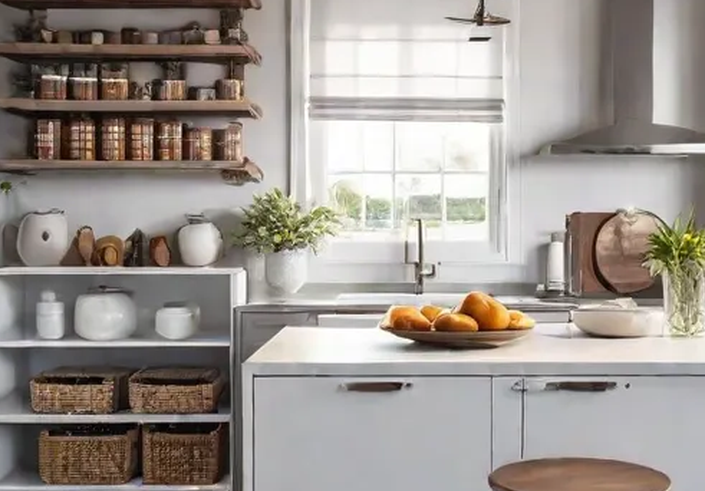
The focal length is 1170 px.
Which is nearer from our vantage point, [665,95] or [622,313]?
[622,313]

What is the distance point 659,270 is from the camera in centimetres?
334

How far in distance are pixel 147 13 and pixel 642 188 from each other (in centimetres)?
240

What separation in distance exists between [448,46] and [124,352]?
6.65 ft

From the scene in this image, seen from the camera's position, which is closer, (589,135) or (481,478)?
(481,478)

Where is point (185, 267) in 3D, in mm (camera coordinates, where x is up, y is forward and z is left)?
(-92, 5081, 706)

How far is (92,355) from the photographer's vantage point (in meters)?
5.41

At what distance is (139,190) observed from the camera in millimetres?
5378

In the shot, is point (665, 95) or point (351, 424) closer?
point (351, 424)

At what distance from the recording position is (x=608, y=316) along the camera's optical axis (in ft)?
11.2

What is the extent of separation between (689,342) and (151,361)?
2799 mm

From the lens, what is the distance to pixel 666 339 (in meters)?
3.38

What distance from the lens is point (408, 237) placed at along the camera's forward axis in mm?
5334

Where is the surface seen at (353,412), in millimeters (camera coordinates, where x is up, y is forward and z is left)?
(-433, 3074, -6)

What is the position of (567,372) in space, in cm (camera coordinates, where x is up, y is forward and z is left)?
(-33, 299, -56)

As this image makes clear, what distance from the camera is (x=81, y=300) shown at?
5.05 metres

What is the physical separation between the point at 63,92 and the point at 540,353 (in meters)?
2.71

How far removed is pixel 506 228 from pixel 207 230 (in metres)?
1.35

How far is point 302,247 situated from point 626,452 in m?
2.34

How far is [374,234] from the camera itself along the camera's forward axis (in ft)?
17.9

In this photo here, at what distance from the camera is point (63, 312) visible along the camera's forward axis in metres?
5.20
